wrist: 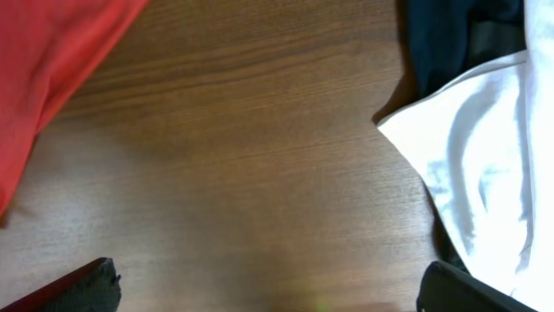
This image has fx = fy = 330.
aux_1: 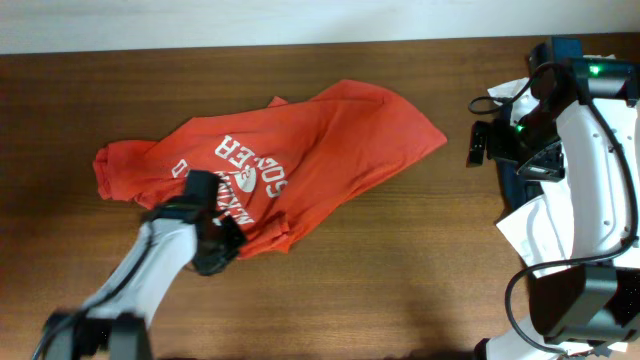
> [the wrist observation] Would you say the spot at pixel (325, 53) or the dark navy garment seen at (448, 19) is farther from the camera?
From the camera's viewpoint, the farther of the spot at pixel (325, 53) and the dark navy garment seen at (448, 19) is the spot at pixel (325, 53).
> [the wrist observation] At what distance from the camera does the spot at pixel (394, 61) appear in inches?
Relative to the camera, the spot at pixel (394, 61) sits at a depth of 10.4 inches.
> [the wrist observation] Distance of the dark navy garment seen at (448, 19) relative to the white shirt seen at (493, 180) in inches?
The distance of the white shirt seen at (493, 180) from the dark navy garment seen at (448, 19) is about 5.0 inches.
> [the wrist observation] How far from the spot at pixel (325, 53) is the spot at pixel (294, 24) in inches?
The spot at pixel (325, 53) lies at a distance from the spot at pixel (294, 24) of about 1.3 inches.
